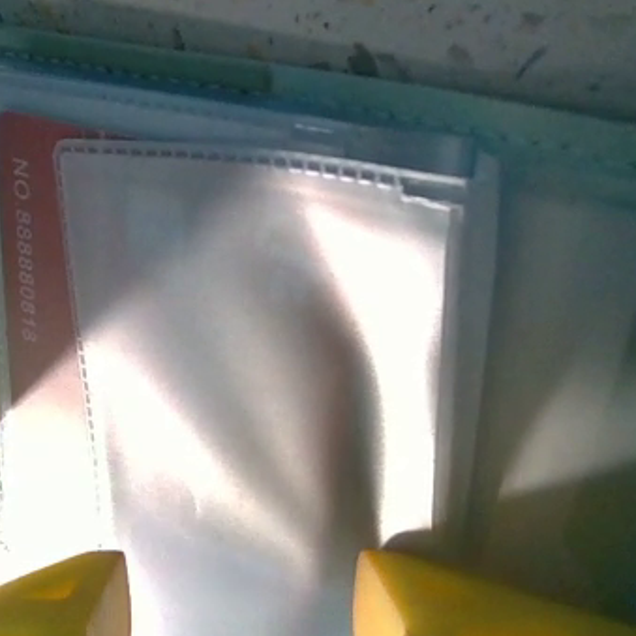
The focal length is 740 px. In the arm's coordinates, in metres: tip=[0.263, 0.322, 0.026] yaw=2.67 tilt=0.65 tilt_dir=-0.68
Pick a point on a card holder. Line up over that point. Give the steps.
Card holder: pixel (194, 62)
Spot straight below the gripper: (279, 554)
Offset right in the picture ≈ -0.017 m
Offset up in the picture ≈ 0.063 m
Picture right, in the arm's axes = (cos(yaw), sin(yaw)) = (cos(2.67), sin(2.67)) = (-0.891, 0.454)
Picture up, in the arm's axes = (-sin(yaw), cos(yaw)) = (-0.454, -0.891)
Move = offset right × picture right + offset up × picture up = -0.017 × (-0.891, 0.454) + 0.063 × (-0.454, -0.891) = (-0.013, -0.064) m
Goal = tip + move = (0.263, 0.322) + (-0.013, -0.064) = (0.250, 0.258) m
Length of the move = √((-0.013)² + (-0.064)²) = 0.065 m
Lined up already (within 0.02 m)? 0.065 ≥ 0.02, so no
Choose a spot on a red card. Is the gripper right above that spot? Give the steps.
Red card: pixel (27, 289)
Spot straight below the gripper: (279, 554)
Offset right in the picture ≈ -0.044 m
Offset up in the picture ≈ 0.031 m
Picture right, in the arm's axes = (cos(yaw), sin(yaw)) = (cos(2.67), sin(2.67)) = (-0.891, 0.454)
Picture up, in the arm's axes = (-sin(yaw), cos(yaw)) = (-0.454, -0.891)
Move = offset right × picture right + offset up × picture up = -0.044 × (-0.891, 0.454) + 0.031 × (-0.454, -0.891) = (0.025, -0.048) m
Goal = tip + move = (0.263, 0.322) + (0.025, -0.048) = (0.288, 0.274) m
Length of the move = √(0.025² + (-0.048)²) = 0.054 m
Lined up (within 0.02 m)? 0.054 ≥ 0.02, so no
